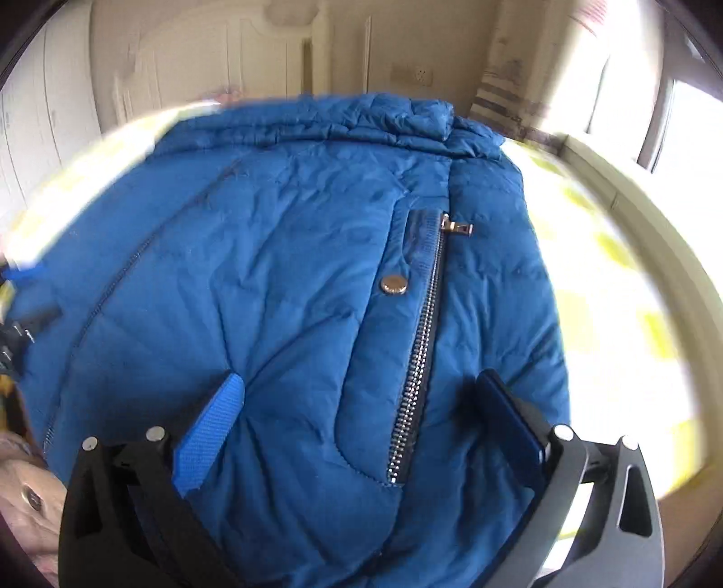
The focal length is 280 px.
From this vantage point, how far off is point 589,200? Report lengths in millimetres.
283 mm
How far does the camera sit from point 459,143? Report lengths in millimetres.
238 mm
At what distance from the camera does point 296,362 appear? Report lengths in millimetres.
105 mm
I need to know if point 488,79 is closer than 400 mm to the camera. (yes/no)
No
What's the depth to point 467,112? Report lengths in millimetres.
907 mm
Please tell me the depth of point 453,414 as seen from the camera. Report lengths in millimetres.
95 mm
